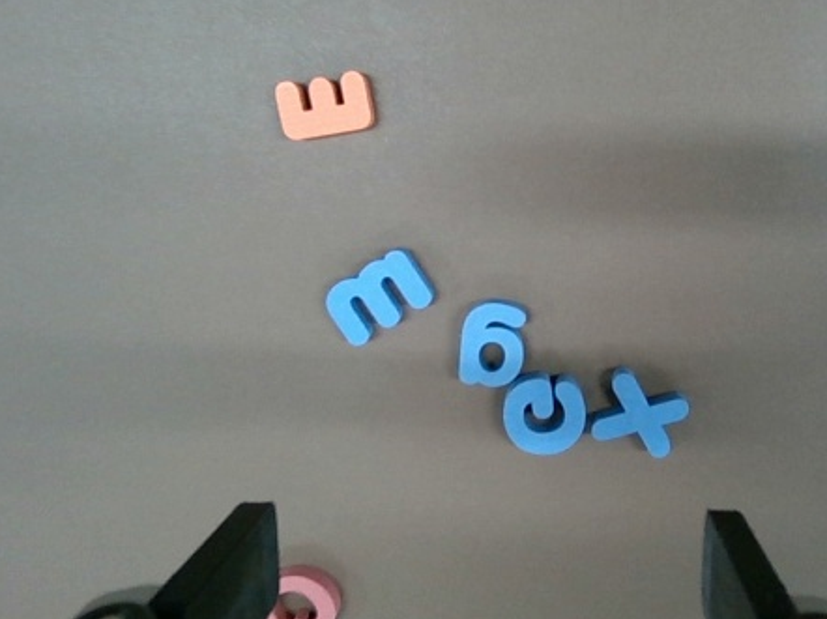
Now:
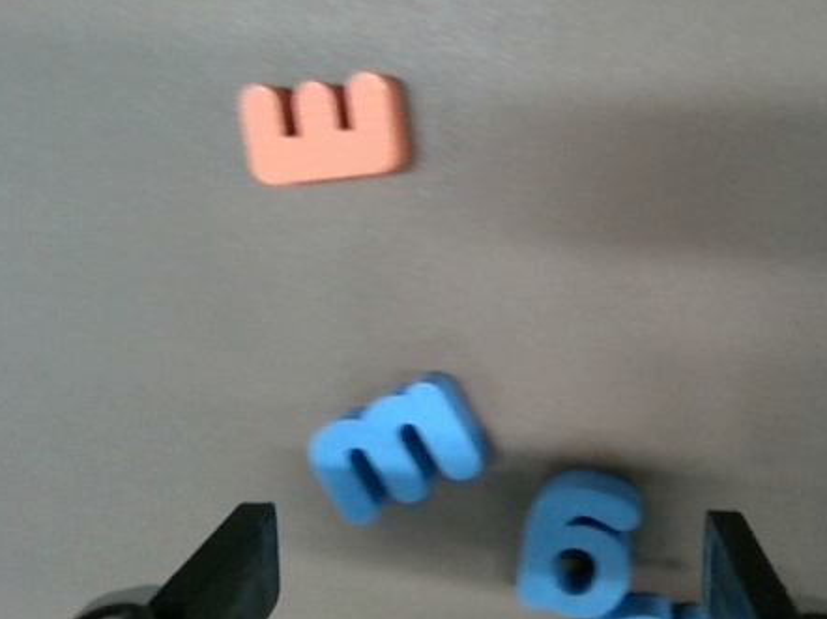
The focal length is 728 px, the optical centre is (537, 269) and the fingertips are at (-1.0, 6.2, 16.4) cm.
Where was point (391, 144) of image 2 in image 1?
[367, 113]
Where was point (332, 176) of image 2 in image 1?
[331, 133]
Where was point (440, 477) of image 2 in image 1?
[409, 308]
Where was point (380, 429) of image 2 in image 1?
[369, 282]
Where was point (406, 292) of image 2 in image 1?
[380, 200]
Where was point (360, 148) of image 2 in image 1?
[348, 116]
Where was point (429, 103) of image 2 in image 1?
[388, 87]
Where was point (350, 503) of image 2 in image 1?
[353, 331]
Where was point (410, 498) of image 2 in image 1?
[391, 323]
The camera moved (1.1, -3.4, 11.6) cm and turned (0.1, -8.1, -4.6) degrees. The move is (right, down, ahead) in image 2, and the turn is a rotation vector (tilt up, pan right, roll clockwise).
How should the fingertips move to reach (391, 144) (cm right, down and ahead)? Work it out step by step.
In image 1: (367, 113)
Lens distortion: small
With the camera's turn undone = (367, 113) rotated by (-0.1, 8.1, 4.6) degrees = (485, 109)
Shift in x = 485 - 391 = 94 px
Pixels from centre = 485 - 537 = -52 px
Depth = (focal length * move right - pixels from centre * move ahead) / shift = (728 * 1.1 - (-52) * 11.6) / 94 = (800.8 - (-603.2)) / 94 = 1404 / 94 = 14.9 cm
Right of the camera = (x - centre x) * depth / focal length = (391 - 537) * 14.9 / 728 = -3.0 cm
Down from the camera = (y - centre y) * depth / focal length = (144 - 269) * 14.9 / 728 = -2.6 cm
From the fingertips = (right, down, depth) - fingertips = (-3.0, -2.6, 14.9) - (-1.0, 6.2, 16.4) = (-2.0, -8.8, -1.5) cm
Between the fingers? no
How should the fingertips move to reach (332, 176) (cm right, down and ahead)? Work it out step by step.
In image 1: (331, 133)
Lens distortion: small
With the camera's turn undone = (331, 133) rotated by (-0.1, 8.1, 4.6) degrees = (450, 127)
Shift in x = 450 - 332 = 118 px
Pixels from centre = 450 - 537 = -87 px
Depth = (focal length * move right - pixels from centre * move ahead) / shift = (728 * 1.1 - (-87) * 11.6) / 118 = (800.8 - (-1009.2)) / 118 = 1810 / 118 = 15.3 cm
Right of the camera = (x - centre x) * depth / focal length = (332 - 537) * 15.3 / 728 = -4.3 cm
Down from the camera = (y - centre y) * depth / focal length = (176 - 269) * 15.3 / 728 = -2.0 cm
From the fingertips = (right, down, depth) - fingertips = (-4.3, -2.0, 15.3) - (-1.0, 6.2, 16.4) = (-3.3, -8.2, -1.1) cm
Between the fingers? no
